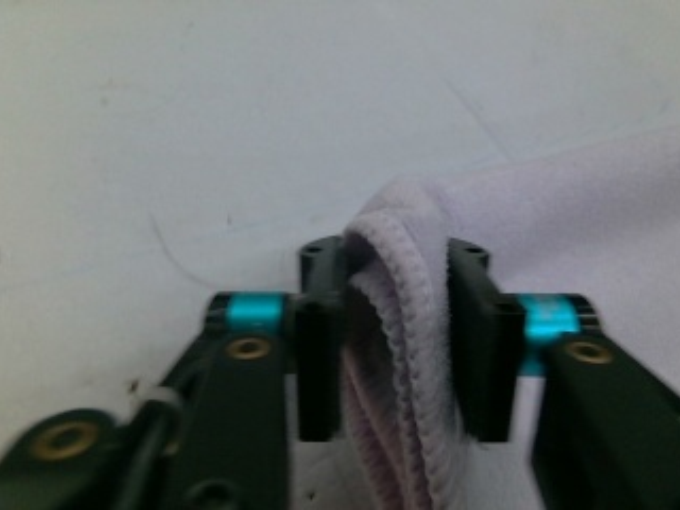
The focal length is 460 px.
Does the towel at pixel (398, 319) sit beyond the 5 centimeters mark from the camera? yes
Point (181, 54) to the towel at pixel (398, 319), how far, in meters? 0.164
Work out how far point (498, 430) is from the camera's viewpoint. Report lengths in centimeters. 7.8
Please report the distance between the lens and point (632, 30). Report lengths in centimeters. 29.4
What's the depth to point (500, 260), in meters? 0.163
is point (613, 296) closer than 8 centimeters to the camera no
